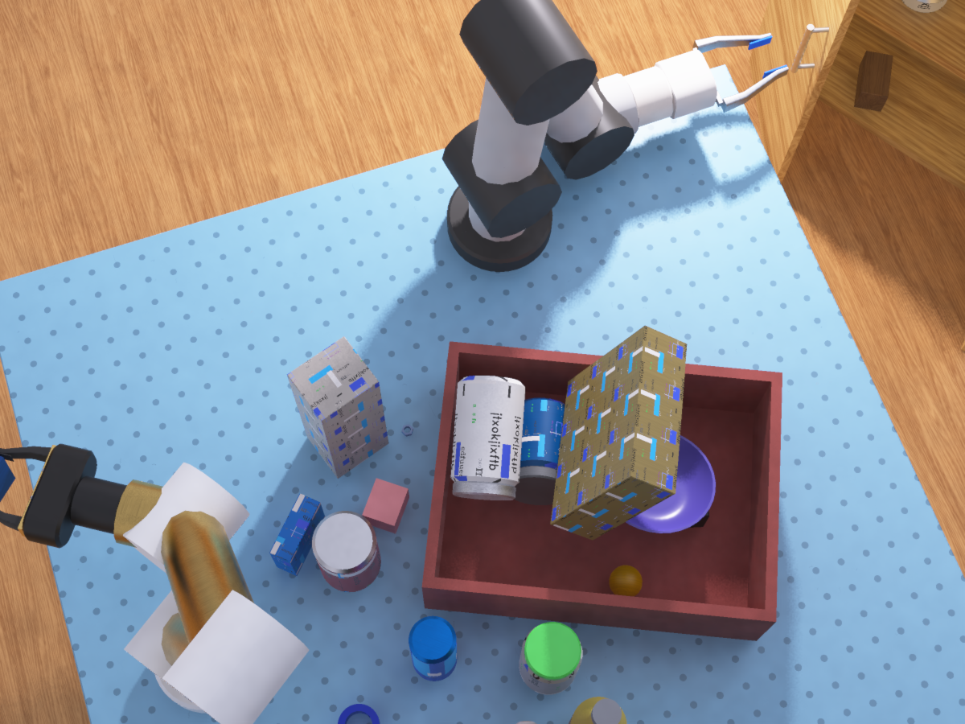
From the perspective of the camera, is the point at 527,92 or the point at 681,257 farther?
the point at 681,257

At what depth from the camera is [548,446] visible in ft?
5.683

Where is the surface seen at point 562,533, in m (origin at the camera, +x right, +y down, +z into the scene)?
(0.098, 0.211, 1.807)

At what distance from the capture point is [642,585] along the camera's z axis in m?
1.785

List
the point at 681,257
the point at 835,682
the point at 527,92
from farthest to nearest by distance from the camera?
the point at 681,257 > the point at 835,682 > the point at 527,92

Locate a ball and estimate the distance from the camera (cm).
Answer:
(626, 581), 174.7 cm

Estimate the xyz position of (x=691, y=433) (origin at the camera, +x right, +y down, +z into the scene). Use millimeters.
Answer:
(264, 91, 1855)

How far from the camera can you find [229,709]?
1.351 metres

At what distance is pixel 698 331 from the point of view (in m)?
1.908

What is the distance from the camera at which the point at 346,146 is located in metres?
2.724

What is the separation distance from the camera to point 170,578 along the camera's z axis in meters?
1.524

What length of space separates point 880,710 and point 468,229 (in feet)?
2.564

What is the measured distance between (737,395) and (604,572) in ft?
0.890

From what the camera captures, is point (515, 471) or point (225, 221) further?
point (225, 221)

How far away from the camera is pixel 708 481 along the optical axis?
1.754m

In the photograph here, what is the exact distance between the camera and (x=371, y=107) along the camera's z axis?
2.754 metres

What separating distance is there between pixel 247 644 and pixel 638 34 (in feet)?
5.833

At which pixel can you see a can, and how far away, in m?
[346, 551], 1.687 m

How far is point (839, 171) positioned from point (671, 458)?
129.8cm
